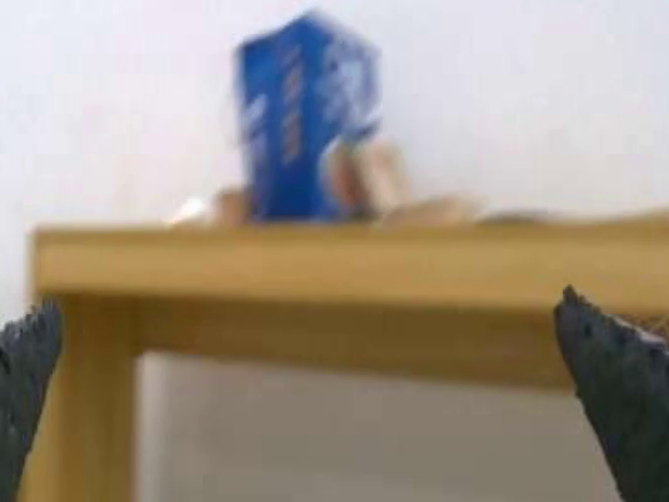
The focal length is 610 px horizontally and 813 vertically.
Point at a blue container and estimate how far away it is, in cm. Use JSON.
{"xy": [306, 75], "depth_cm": 116.9}
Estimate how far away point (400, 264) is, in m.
1.07
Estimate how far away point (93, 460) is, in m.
1.56
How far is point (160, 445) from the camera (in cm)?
181.8
